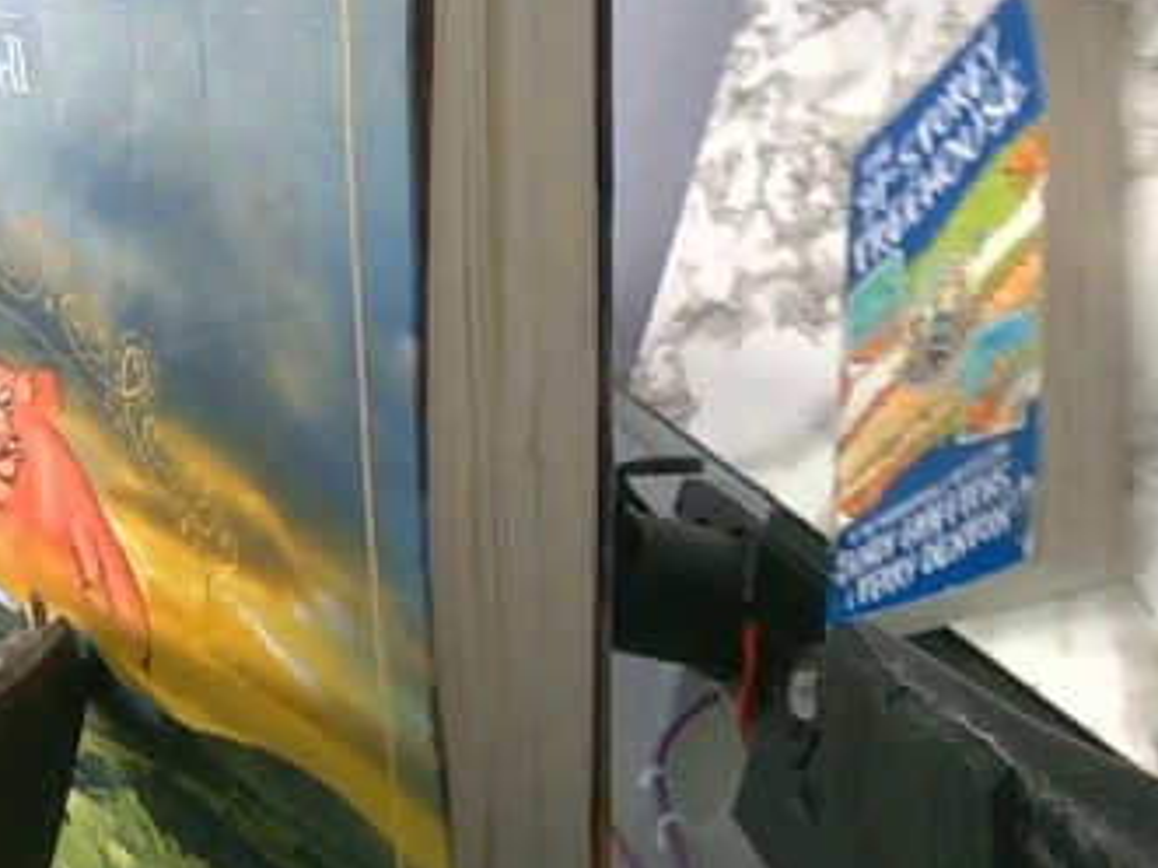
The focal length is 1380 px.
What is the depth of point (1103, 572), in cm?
39.1
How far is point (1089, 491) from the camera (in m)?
0.39
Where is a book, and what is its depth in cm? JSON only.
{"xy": [984, 306], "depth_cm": 44.2}
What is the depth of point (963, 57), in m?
0.48
